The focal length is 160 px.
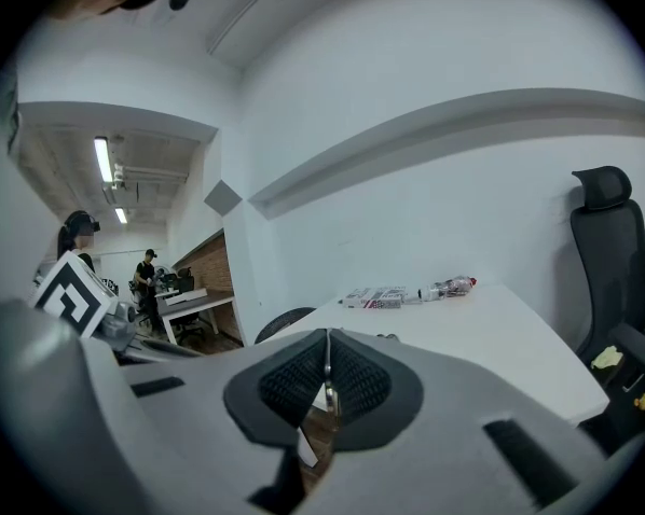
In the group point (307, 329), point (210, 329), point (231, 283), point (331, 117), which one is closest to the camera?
point (307, 329)

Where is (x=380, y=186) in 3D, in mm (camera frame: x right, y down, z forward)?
(271, -332, 700)

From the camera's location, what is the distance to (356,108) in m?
0.546

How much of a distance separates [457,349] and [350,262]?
62.5 centimetres

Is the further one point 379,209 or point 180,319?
point 180,319

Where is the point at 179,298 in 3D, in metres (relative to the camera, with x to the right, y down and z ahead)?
(-1.590, 0.474, 1.459)

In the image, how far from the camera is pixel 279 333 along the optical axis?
1.823 ft

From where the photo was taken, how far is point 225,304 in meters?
1.901

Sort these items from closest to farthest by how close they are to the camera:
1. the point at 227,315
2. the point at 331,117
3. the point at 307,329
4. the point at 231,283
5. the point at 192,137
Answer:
the point at 307,329 < the point at 331,117 < the point at 192,137 < the point at 231,283 < the point at 227,315

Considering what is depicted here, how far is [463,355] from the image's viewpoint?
0.791 feet

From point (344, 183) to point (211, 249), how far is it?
2.069 meters

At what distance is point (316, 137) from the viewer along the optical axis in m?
0.679

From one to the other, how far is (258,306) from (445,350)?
1.068 m

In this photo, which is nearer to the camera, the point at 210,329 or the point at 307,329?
the point at 307,329

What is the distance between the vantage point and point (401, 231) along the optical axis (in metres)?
0.676

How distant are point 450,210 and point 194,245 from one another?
9.702 feet

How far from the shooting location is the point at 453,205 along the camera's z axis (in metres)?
0.534

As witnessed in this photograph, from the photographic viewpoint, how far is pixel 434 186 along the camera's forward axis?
566 millimetres

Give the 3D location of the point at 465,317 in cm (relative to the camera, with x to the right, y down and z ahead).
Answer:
(41.3, 17.8, 36.6)

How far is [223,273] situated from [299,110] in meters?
1.893

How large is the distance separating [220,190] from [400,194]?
115.7cm

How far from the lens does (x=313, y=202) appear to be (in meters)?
0.927

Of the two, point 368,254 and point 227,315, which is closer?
point 368,254
